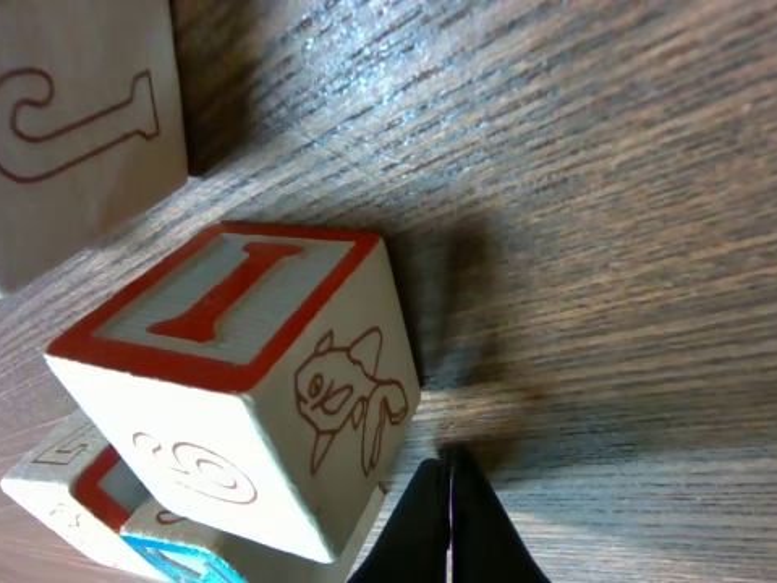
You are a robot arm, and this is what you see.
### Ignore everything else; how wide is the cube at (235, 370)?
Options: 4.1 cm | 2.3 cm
4.1 cm

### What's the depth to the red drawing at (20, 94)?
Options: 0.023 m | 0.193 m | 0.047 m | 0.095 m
0.047 m

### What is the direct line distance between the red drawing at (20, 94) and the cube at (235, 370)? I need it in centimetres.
3.1 cm

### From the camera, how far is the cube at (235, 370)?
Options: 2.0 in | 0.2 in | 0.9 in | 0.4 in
2.0 in

